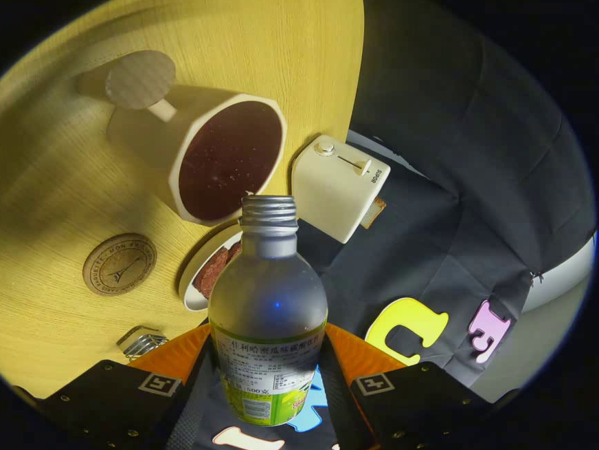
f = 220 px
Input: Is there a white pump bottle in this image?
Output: No
Input: Is the spot at pixel (356,369) farther from the camera than the spot at pixel (461,232), or is it the other way around?
Output: The spot at pixel (461,232)
Input: Compare the green-and-white label near (269,371) with the spot at pixel (220,81): which one is closer to the camera? Don't guess: give can't see it if it isn't shown.
Output: The green-and-white label near (269,371)
Input: Which sits further from the lens, the spot at pixel (324,201) or the spot at pixel (85,295)?
Output: The spot at pixel (324,201)
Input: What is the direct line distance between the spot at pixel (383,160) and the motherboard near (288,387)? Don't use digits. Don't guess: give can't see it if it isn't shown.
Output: can't see it
Input: Please give distance of the spot at pixel (101,329) from the cream toaster near (339,188). Don't use digits. Don't guess: give can't see it if it isn't shown.
Output: Forty-three centimetres
Input: How far does the cream faceted cup near (223,161) lie from the point of view of this shot? Don't use digits. Don't guess: give can't see it if it isn't shown.
Output: Fifteen centimetres
